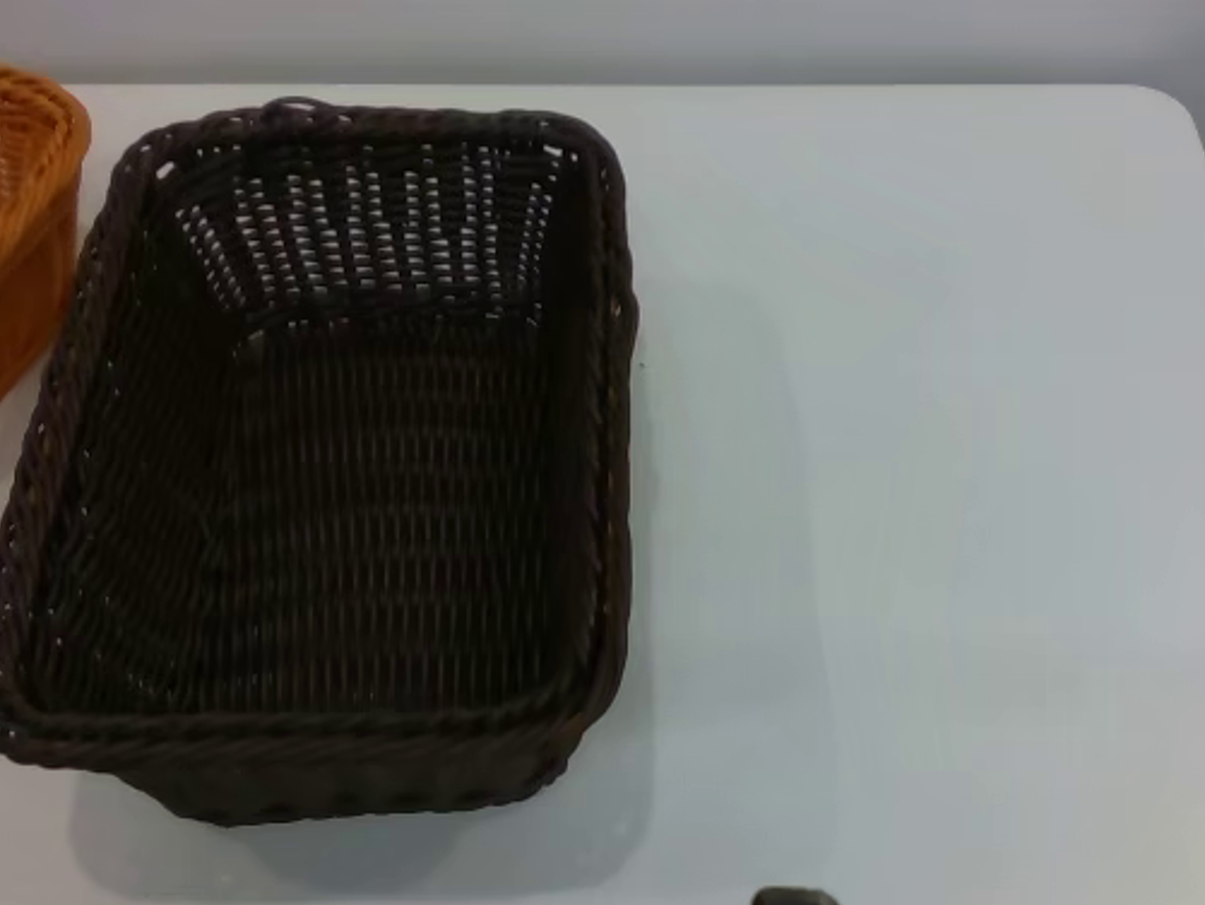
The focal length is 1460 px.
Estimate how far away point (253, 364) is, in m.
0.61
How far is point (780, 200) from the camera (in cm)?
66.7
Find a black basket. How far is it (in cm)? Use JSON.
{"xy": [316, 460], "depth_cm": 57.8}
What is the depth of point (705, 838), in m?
0.49
